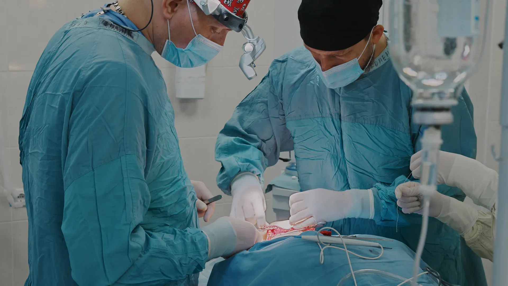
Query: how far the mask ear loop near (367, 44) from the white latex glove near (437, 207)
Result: 0.43 metres.
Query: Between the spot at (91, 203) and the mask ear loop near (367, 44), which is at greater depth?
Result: The mask ear loop near (367, 44).
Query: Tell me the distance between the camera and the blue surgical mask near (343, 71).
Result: 1.71 metres.
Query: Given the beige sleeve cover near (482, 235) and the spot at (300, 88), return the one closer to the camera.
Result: The beige sleeve cover near (482, 235).
